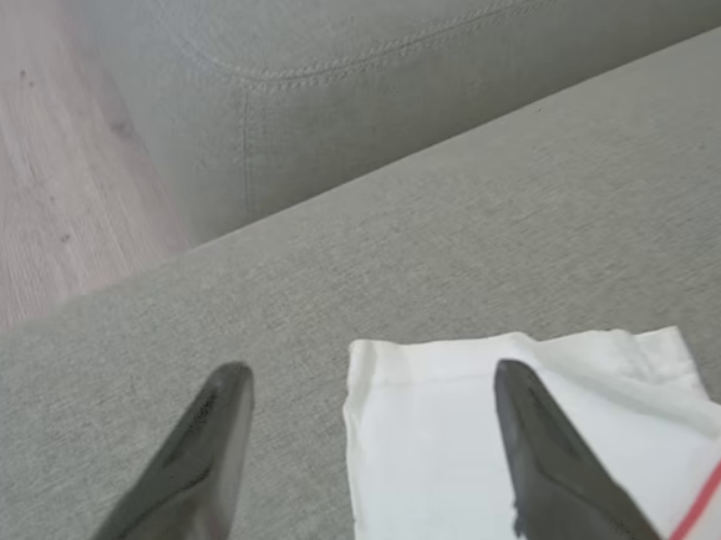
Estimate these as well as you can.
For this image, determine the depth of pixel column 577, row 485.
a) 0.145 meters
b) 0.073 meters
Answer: b
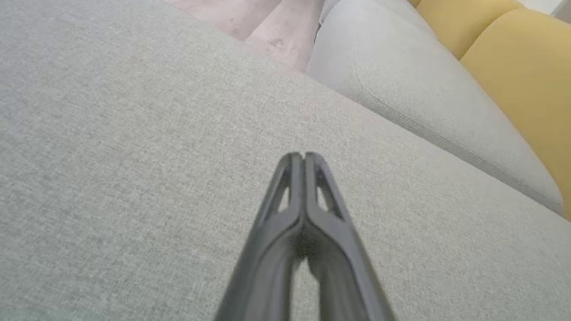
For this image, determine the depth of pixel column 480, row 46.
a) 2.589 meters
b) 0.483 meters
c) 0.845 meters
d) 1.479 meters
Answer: d
